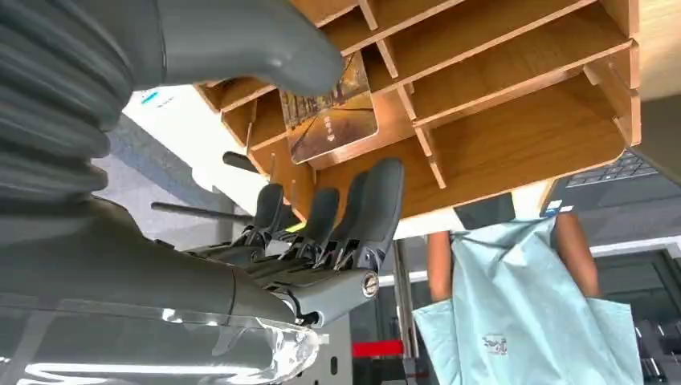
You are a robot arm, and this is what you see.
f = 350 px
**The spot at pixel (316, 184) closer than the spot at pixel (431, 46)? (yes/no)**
No

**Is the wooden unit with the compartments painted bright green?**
No, the compartmented unit is a brown wood colour.

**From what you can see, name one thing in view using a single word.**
Shelf

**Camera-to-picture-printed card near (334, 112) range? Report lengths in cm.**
19.3

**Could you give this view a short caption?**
Robot hand beside a wooden compartment shelf

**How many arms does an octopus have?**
An octopus has eight arms.

